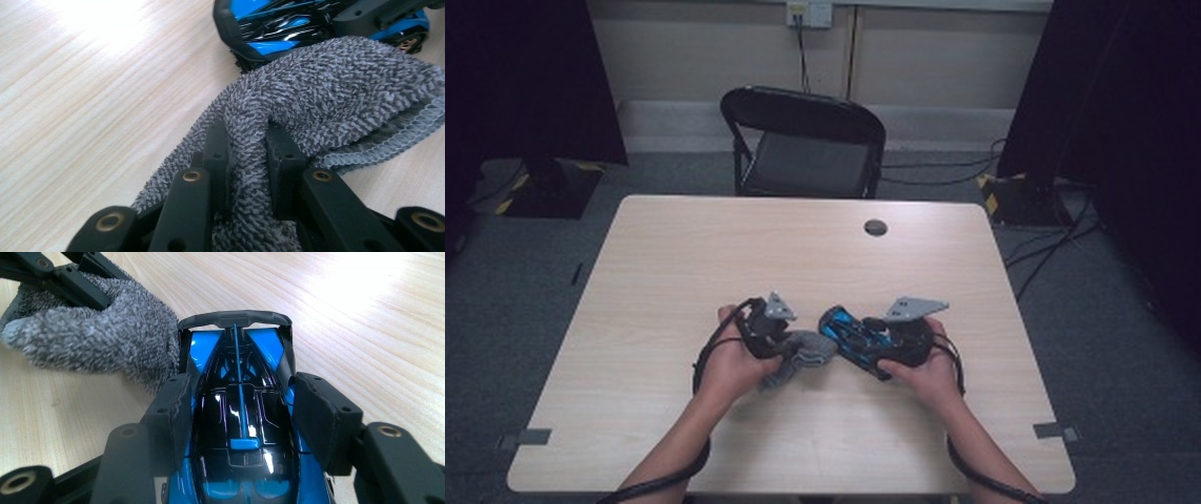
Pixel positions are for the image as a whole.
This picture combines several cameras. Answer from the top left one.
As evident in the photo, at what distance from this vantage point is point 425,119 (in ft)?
0.25

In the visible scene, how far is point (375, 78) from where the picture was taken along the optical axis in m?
0.08

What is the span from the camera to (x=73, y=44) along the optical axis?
0.17 meters

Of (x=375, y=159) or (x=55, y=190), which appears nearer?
(x=375, y=159)

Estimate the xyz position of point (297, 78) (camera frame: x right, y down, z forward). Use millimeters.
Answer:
(28, -18, 85)

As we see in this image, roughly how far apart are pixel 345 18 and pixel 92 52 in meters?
0.17

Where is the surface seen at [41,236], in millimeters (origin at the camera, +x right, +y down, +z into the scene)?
(-97, 59, 121)

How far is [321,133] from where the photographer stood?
0.284 ft

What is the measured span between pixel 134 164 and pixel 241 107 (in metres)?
0.08

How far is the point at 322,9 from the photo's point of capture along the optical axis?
136 mm

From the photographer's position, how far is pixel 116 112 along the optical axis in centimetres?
14.8

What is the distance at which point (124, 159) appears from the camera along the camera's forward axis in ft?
0.45

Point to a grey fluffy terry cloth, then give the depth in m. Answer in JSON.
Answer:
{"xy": [337, 95], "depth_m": 0.084}

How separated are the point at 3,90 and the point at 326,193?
0.20 meters

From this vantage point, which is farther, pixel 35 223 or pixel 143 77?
pixel 143 77

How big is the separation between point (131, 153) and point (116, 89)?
4.9cm

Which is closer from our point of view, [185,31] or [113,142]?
[113,142]

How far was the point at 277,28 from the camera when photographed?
0.14 m
